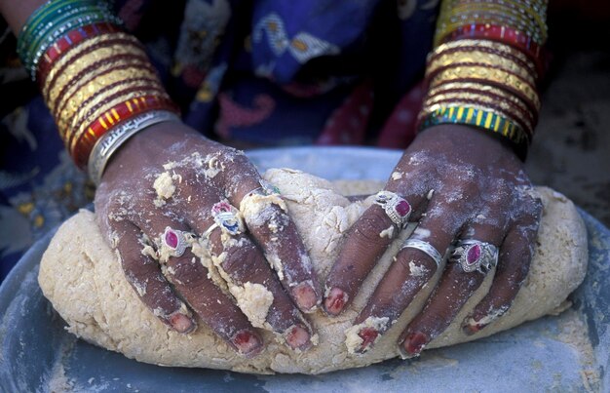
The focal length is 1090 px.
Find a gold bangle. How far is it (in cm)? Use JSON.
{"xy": [490, 78], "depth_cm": 71.0}
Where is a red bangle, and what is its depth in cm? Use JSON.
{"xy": [115, 121], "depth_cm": 70.3}
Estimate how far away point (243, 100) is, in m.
0.944
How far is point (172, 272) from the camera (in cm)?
62.7
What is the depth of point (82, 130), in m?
0.708
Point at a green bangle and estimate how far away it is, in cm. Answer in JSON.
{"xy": [475, 121], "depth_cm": 70.2}
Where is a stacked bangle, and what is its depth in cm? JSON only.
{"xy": [121, 138], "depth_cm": 70.0}
